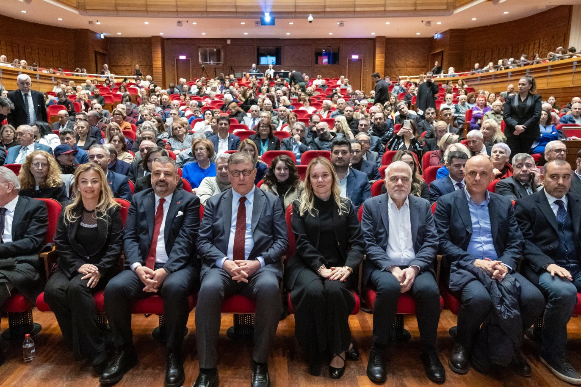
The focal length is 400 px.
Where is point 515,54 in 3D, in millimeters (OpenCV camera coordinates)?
(7006, -4343, 12887)

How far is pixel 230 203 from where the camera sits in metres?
2.12

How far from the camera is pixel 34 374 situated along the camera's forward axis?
1.89m

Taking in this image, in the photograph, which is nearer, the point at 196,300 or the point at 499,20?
the point at 196,300

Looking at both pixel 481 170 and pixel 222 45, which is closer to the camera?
pixel 481 170

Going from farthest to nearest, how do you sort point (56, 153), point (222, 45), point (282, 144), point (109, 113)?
point (222, 45)
point (109, 113)
point (282, 144)
point (56, 153)

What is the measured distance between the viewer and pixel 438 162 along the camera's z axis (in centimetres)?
360

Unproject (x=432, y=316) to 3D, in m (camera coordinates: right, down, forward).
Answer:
(0.67, 0.58, 1.95)

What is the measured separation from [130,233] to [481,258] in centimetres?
183

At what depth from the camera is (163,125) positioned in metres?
5.29

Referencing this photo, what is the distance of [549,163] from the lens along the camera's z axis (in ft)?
7.58

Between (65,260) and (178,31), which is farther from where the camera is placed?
(178,31)

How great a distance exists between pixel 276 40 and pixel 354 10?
4.29 m

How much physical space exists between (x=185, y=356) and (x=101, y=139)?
3007 millimetres

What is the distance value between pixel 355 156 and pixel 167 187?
169cm

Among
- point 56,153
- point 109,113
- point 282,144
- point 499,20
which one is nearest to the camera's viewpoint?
point 56,153

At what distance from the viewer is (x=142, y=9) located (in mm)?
11465

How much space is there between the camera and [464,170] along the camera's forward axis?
2300 millimetres

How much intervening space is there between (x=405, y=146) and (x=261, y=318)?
2.61 metres

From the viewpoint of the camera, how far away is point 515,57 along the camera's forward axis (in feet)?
42.4

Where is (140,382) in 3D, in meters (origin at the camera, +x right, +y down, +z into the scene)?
(-0.71, 0.89, 1.85)

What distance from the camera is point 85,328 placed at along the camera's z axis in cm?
186

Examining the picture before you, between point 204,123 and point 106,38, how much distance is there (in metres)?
11.8
